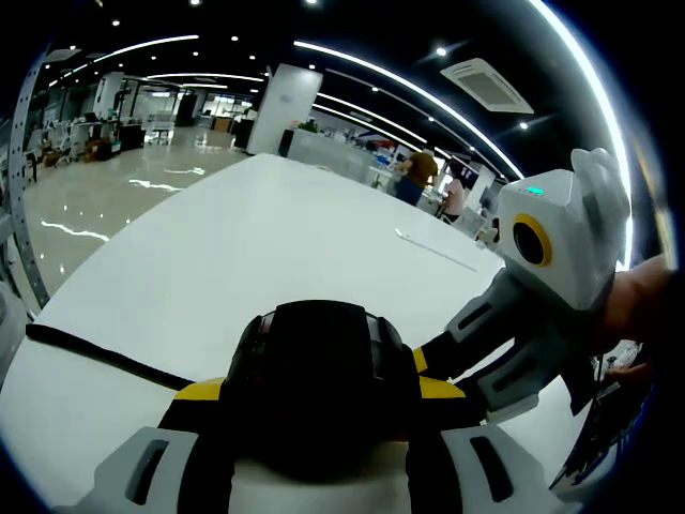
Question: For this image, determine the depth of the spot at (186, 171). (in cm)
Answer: The depth is 264.5 centimetres.

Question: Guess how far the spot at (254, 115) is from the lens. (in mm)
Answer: 4469 millimetres or so.

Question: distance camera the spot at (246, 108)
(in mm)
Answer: Maybe 4495 millimetres.

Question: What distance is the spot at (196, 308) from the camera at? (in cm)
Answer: It's about 15.9 centimetres away.

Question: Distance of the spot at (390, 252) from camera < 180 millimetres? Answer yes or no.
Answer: No.

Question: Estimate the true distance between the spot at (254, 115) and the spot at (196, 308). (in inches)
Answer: They're about 239.3 inches apart.

